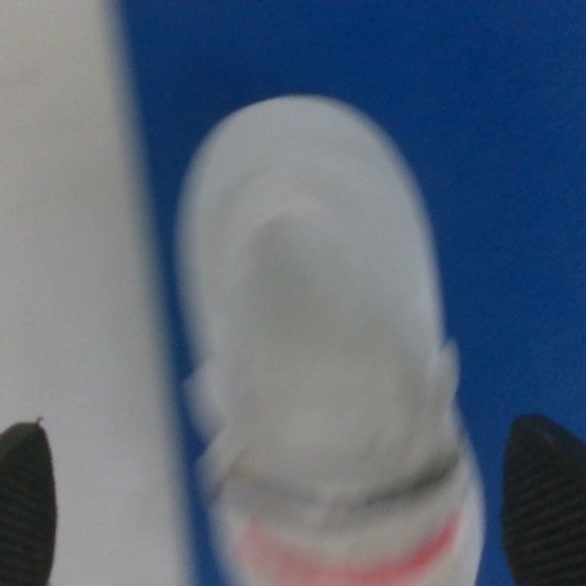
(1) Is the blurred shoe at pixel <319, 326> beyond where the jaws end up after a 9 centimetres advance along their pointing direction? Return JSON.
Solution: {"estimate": false}
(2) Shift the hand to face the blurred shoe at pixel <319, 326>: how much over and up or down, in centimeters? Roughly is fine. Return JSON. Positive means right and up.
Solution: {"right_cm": 1, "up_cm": 1}
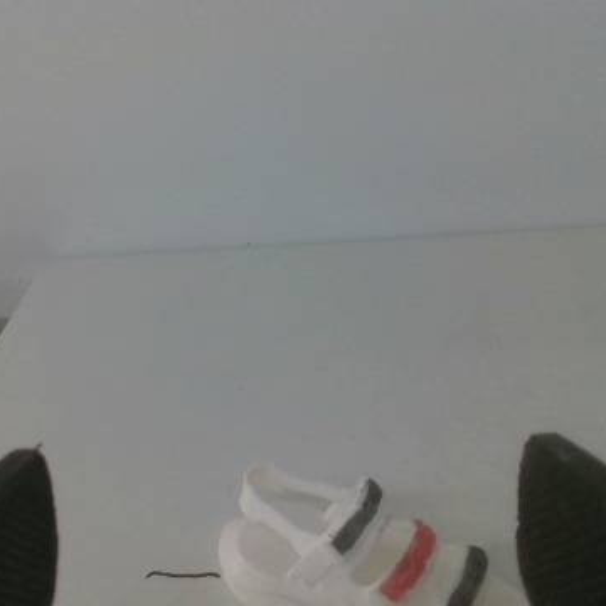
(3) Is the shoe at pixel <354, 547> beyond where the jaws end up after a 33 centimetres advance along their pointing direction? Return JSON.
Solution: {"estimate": false}
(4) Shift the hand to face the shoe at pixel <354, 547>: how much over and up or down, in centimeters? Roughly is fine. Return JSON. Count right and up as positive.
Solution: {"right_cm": 3, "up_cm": -12}
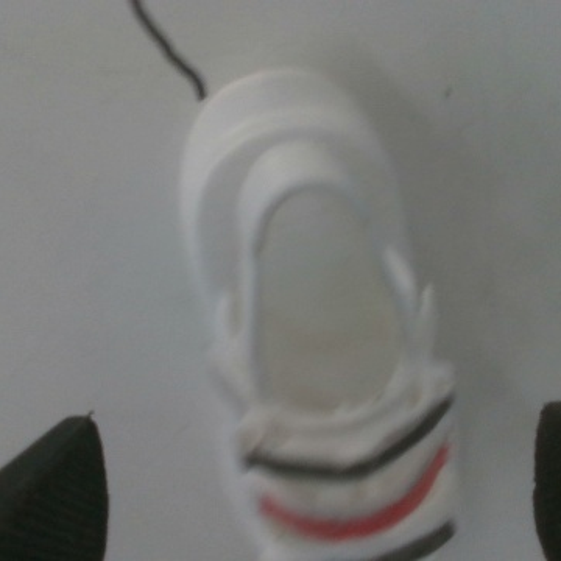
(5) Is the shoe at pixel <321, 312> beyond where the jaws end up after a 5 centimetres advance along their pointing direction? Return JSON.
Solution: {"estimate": false}
